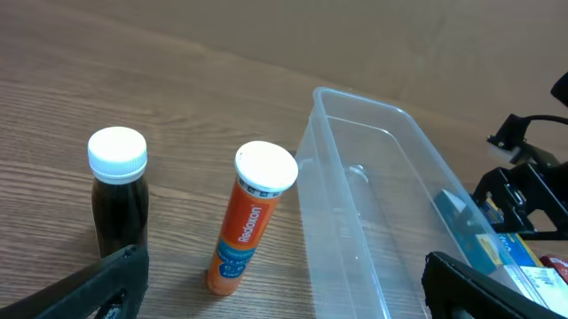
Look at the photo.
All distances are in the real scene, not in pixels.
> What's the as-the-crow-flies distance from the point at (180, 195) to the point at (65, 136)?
5.3 inches
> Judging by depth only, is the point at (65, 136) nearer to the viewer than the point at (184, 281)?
no
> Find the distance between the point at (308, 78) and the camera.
23.3 inches
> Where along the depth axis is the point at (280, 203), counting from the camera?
12.5 inches
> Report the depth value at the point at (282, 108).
18.6 inches
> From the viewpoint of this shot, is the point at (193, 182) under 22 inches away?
yes
